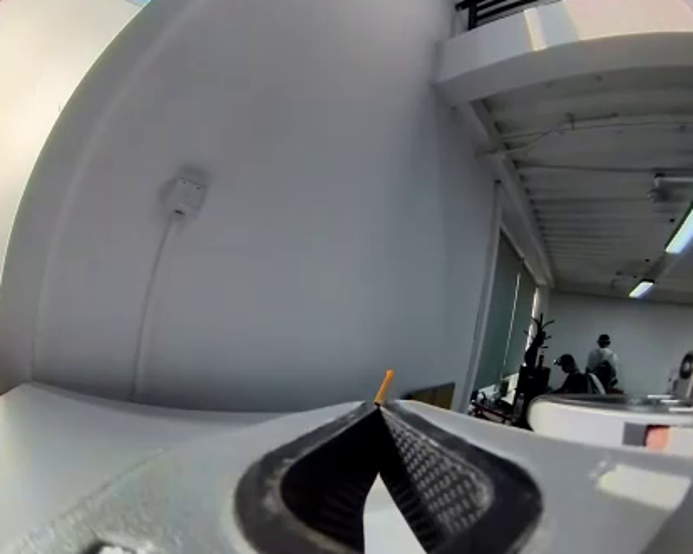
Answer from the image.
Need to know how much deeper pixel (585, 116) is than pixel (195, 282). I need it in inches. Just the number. 18.4
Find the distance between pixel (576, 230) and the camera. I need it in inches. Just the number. 93.0
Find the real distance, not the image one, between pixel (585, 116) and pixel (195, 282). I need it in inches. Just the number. 89.1
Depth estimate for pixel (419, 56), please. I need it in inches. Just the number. 42.8
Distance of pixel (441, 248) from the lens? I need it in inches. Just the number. 51.3
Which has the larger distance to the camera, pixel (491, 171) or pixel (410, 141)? pixel (491, 171)
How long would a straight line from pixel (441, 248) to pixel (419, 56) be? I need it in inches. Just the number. 42.8
